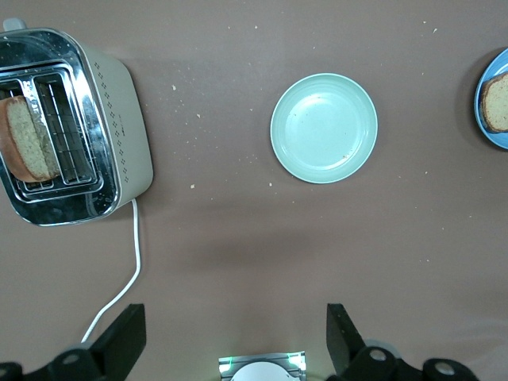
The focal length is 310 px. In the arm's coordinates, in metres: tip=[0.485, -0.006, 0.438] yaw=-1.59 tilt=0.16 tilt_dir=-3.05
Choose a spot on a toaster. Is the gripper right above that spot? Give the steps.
Toaster: at (76, 89)
Where the gripper would land: (247, 170)
Gap right in the image ≈ -0.208 m
Gap up in the image ≈ 0.138 m
Image right, in the arm's axes = (cos(yaw), sin(yaw)) = (cos(-1.59), sin(-1.59)) = (-0.019, -1.000)
Image up, in the arm's axes = (-sin(yaw), cos(yaw)) = (1.000, -0.019)
Move = gap right × image right + gap up × image up = -0.208 × (-0.019, -1.000) + 0.138 × (1.000, -0.019) = (0.142, 0.205) m
Target = tip + move = (0.485, -0.006) + (0.142, 0.205) = (0.627, 0.199) m
Distance to move = √(0.142² + 0.205²) = 0.249 m
Lined up (within 0.02 m)? 0.249 ≥ 0.02, so no
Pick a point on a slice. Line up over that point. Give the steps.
Slice: at (27, 151)
Where the gripper would land: (247, 170)
Gap right in the image ≈ -0.256 m
Gap up in the image ≈ 0.066 m
Image right, in the arm's axes = (cos(yaw), sin(yaw)) = (cos(-1.59), sin(-1.59)) = (-0.019, -1.000)
Image up, in the arm's axes = (-sin(yaw), cos(yaw)) = (1.000, -0.019)
Move = gap right × image right + gap up × image up = -0.256 × (-0.019, -1.000) + 0.066 × (1.000, -0.019) = (0.071, 0.255) m
Target = tip + move = (0.485, -0.006) + (0.071, 0.255) = (0.556, 0.249) m
Distance to move = √(0.071² + 0.255²) = 0.265 m
Lined up before moving (within 0.02 m)? 0.265 ≥ 0.02, so no
